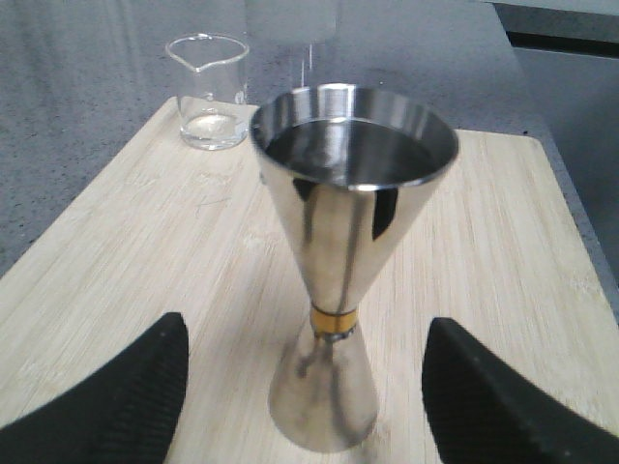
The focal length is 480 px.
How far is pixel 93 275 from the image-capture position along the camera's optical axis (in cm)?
22.1

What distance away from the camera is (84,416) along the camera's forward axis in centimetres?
7.0

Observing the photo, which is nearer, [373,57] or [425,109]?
[425,109]

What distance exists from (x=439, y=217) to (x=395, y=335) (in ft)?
0.302

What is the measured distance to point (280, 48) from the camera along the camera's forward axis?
513 millimetres

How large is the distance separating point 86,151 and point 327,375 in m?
0.259

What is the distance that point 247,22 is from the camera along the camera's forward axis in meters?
0.572

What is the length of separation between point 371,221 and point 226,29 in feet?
1.668

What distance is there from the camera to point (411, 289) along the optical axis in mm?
226

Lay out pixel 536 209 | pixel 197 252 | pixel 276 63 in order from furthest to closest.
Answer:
pixel 276 63
pixel 536 209
pixel 197 252

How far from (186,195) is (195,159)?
0.126 ft

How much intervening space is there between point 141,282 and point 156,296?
1.1 cm

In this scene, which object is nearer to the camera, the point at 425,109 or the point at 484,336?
the point at 425,109

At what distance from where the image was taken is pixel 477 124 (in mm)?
402

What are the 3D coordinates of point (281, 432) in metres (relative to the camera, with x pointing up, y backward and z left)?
(-0.077, -0.168, 0.010)

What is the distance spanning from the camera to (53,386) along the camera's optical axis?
17.8cm

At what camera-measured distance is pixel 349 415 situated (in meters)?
0.167

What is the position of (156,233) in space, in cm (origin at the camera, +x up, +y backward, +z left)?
(-1.1, -24.7, 7.9)

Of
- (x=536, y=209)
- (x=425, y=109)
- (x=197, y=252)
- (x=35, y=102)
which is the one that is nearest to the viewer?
(x=425, y=109)

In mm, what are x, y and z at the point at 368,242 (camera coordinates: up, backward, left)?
(-7, -107, -13)

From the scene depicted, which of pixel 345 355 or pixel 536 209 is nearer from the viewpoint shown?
pixel 345 355

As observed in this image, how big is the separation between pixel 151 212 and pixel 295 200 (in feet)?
0.581

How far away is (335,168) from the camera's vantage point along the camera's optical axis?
0.420 ft
